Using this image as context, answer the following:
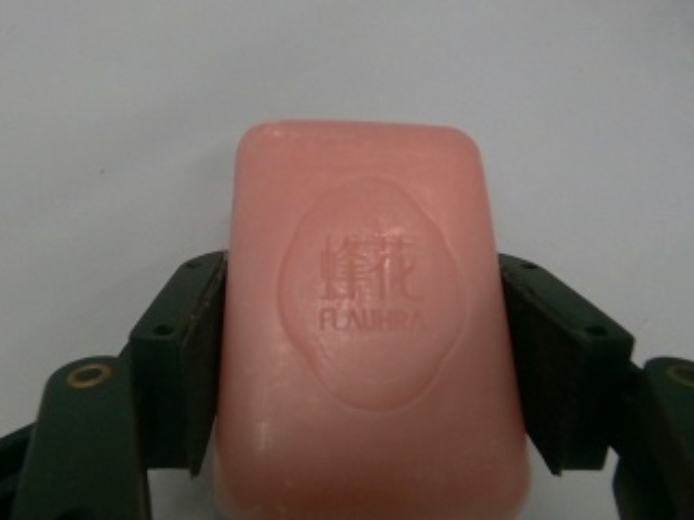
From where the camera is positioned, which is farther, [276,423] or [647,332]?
[647,332]

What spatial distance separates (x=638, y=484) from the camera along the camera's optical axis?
0.068 meters

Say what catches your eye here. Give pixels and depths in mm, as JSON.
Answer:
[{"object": "pink soap bar", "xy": [371, 326], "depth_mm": 76}]

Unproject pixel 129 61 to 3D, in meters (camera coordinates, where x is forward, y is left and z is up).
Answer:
(0.131, 0.063, 0.058)

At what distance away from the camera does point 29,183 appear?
4.47 inches

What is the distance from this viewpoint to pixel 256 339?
7.4 cm

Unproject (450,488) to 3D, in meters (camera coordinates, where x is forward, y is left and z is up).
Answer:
(0.071, -0.015, -0.034)

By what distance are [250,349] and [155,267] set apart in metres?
0.049

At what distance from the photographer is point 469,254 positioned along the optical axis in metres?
0.084

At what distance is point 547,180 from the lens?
13.2 centimetres

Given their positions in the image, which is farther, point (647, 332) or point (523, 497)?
point (647, 332)

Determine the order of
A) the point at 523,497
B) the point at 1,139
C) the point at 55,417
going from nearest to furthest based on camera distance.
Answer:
1. the point at 55,417
2. the point at 523,497
3. the point at 1,139

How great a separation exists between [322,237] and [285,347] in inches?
0.76

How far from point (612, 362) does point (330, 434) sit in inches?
1.64

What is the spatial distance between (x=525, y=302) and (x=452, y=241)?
0.62 inches

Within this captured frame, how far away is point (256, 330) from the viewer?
0.244 feet

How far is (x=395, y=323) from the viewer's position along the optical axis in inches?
3.01

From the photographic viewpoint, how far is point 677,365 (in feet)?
0.228
